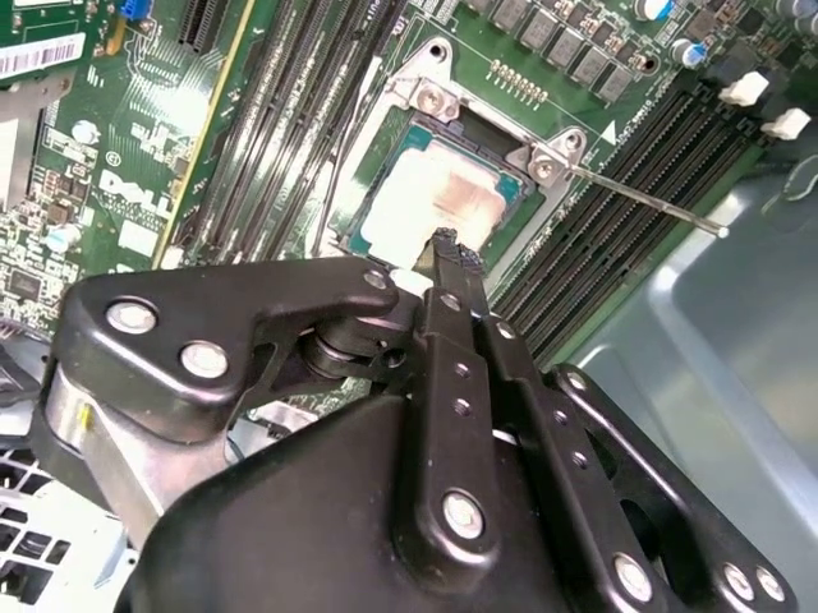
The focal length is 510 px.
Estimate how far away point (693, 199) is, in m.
0.186
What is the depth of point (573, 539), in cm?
6.9
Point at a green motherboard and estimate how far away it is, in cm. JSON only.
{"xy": [228, 130], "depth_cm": 16.8}
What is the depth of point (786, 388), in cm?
14.4
